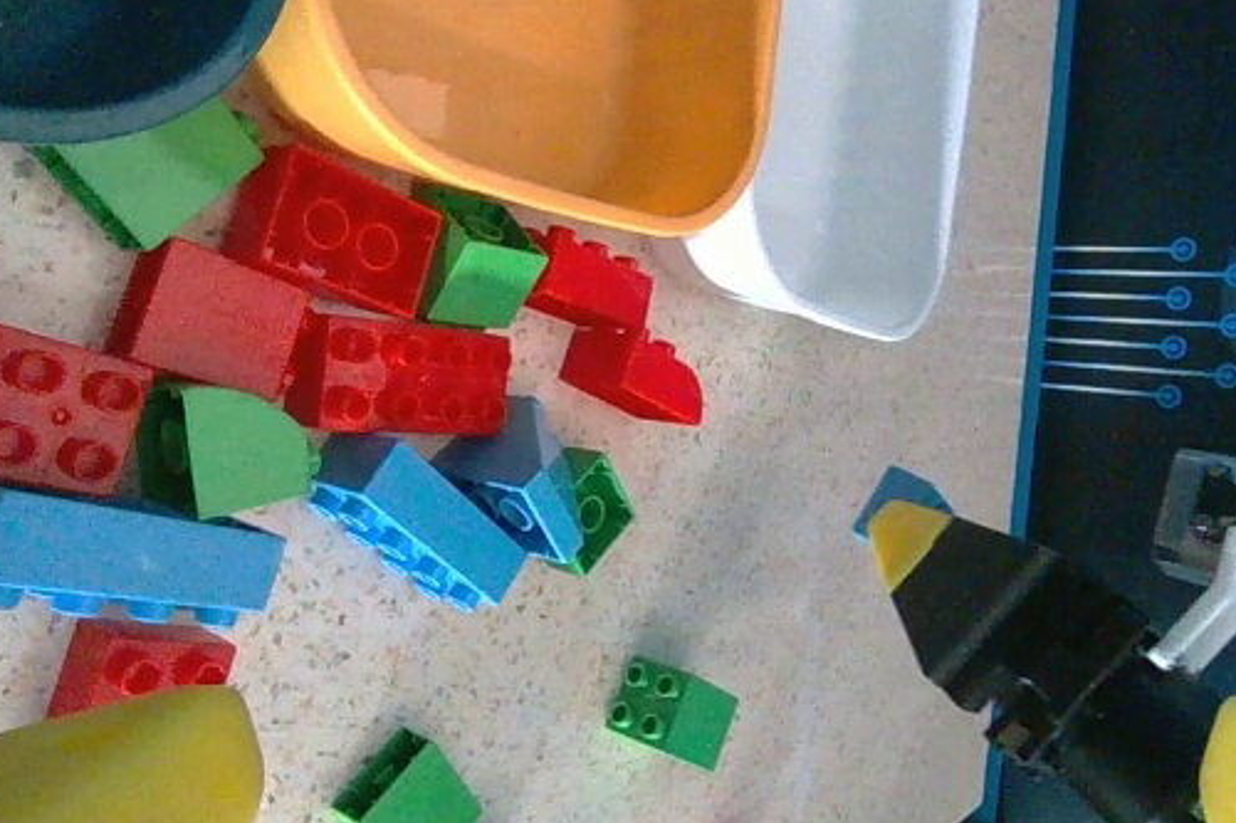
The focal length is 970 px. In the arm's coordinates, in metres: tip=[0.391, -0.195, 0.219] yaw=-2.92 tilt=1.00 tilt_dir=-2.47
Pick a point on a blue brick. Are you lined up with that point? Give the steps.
Blue brick: at (8, 542)
Where the gripper would land if lowered vertically: (41, 504)
Offset right in the picture ≈ -0.006 m
Offset up in the picture ≈ -0.007 m
Picture right, in the arm's axes = (cos(yaw), sin(yaw)) = (cos(-2.92), sin(-2.92)) = (-0.976, -0.220)
Picture up, in the arm's axes = (-sin(yaw), cos(yaw)) = (0.220, -0.976)
Move = offset right * picture right + offset up * picture up = -0.006 * (-0.976, -0.220) + (-0.007) * (0.220, -0.976) = (0.004, 0.008) m
Target = tip + move = (0.391, -0.195) + (0.004, 0.008) = (0.395, -0.187) m
Distance to move = sqrt(0.004^2 + 0.008^2) = 0.009 m
Lined up (within 0.02 m)? 0.009 < 0.02, so yes
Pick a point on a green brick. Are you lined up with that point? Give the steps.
Green brick: at (409, 806)
Where the gripper would land if lowered vertically: (41, 504)
Offset right in the picture ≈ 0.098 m
Offset up in the picture ≈ -0.114 m
Picture right, in the arm's axes = (cos(yaw), sin(yaw)) = (cos(-2.92), sin(-2.92)) = (-0.976, -0.220)
Picture up, in the arm's axes = (-sin(yaw), cos(yaw)) = (0.220, -0.976)
Move = offset right * picture right + offset up * picture up = 0.098 * (-0.976, -0.220) + (-0.114) * (0.220, -0.976) = (-0.121, 0.090) m
Target = tip + move = (0.391, -0.195) + (-0.121, 0.090) = (0.270, -0.105) m
Distance to move = sqrt((-0.121)^2 + 0.090^2) = 0.151 m
Lined up (within 0.02 m)? 0.151 >= 0.02, so no
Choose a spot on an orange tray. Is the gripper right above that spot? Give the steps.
Orange tray: at (530, 16)
Where the gripper would land if lowered vertically: (41, 504)
Offset right in the picture ≈ 0.153 m
Offset up in the picture ≈ 0.135 m
Picture right, in the arm's axes = (cos(yaw), sin(yaw)) = (cos(-2.92), sin(-2.92)) = (-0.976, -0.220)
Picture up, in the arm's axes = (-sin(yaw), cos(yaw)) = (0.220, -0.976)
Move = offset right * picture right + offset up * picture up = 0.153 * (-0.976, -0.220) + 0.135 * (0.220, -0.976) = (-0.120, -0.165) m
Target = tip + move = (0.391, -0.195) + (-0.120, -0.165) = (0.271, -0.360) m
Distance to move = sqrt((-0.120)^2 + (-0.165)^2) = 0.204 m
Lined up (within 0.02 m)? 0.204 >= 0.02, so no
